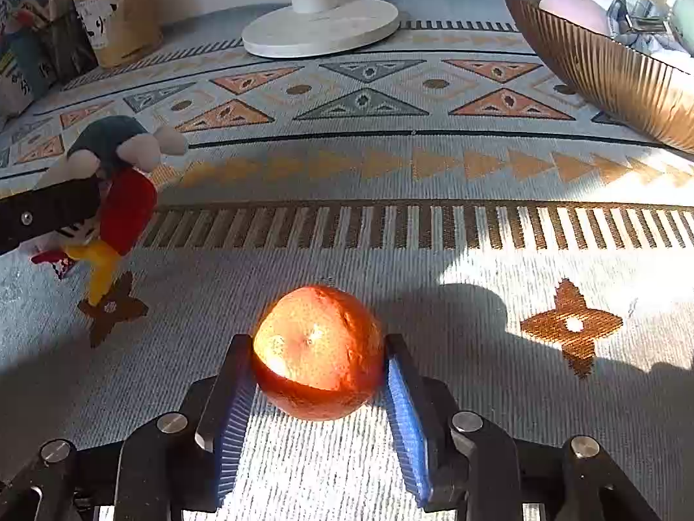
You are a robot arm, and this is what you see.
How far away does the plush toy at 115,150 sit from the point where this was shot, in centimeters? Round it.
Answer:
15 cm.
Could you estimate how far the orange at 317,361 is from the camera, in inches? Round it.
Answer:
4 in.
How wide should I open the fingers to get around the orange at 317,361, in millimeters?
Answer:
36 mm.
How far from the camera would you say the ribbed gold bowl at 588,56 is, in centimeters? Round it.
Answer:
16 cm.
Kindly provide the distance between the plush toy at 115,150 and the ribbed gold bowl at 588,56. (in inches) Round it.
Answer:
9 in.
